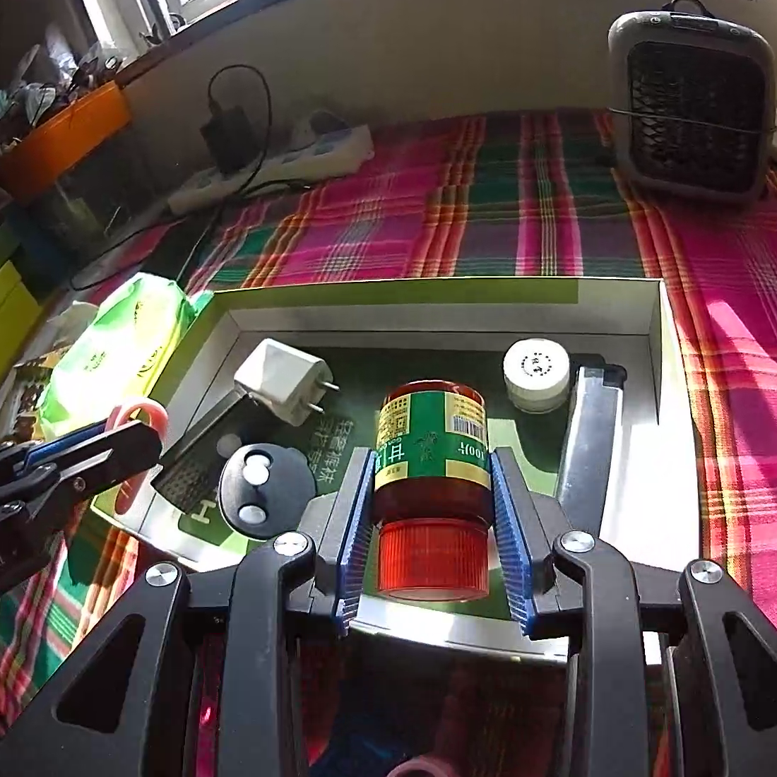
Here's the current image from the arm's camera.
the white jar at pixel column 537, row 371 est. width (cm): 3
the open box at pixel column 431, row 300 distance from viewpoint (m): 0.21
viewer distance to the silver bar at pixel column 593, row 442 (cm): 15
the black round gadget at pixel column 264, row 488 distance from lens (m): 0.16
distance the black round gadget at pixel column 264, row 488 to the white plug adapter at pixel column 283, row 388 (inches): 2
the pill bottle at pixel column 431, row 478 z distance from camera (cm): 10
